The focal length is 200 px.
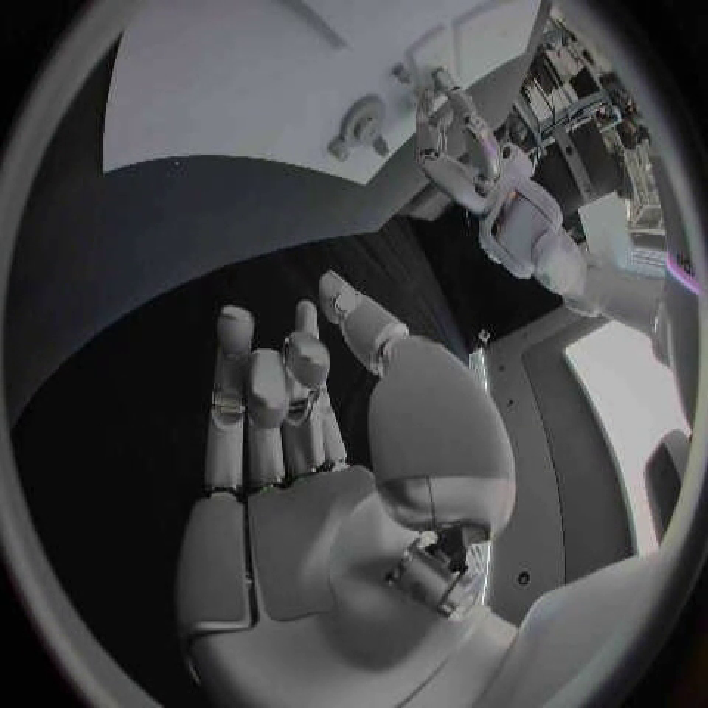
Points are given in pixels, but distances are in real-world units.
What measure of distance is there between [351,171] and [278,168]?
0.480 feet

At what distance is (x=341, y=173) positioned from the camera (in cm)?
26.3

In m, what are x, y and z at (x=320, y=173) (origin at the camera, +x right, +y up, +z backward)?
(-0.040, 0.207, -0.241)

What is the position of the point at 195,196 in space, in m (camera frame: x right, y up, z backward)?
(-0.142, 0.116, -0.131)

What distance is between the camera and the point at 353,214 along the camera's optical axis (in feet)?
1.55

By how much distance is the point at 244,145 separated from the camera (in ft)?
0.40

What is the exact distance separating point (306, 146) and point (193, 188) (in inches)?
4.78

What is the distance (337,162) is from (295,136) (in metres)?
0.10

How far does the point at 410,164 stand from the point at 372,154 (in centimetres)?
20.1

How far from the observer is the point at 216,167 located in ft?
0.41

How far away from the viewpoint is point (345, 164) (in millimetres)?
248

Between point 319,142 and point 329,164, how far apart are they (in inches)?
2.00

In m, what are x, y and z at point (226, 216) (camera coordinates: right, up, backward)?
(-0.142, 0.127, -0.185)

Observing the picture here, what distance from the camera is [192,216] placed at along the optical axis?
5.73 inches

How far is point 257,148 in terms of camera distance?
0.438 feet

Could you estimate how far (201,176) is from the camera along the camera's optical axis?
11.9 centimetres

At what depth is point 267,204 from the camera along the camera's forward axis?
0.734ft
